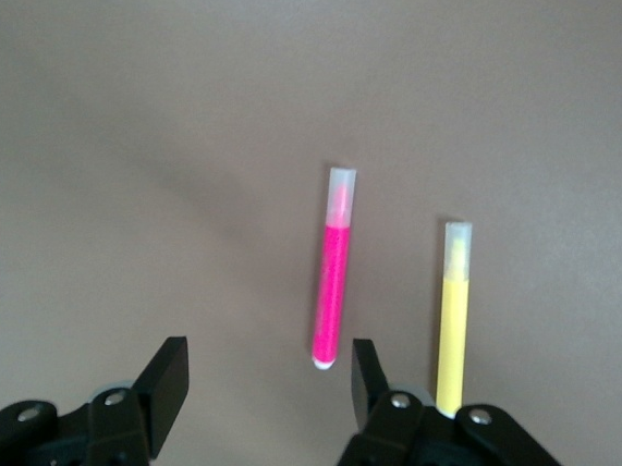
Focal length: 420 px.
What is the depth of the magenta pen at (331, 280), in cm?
27.8
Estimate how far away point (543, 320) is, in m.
0.27
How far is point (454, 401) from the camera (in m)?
0.28
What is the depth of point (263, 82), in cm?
25.2
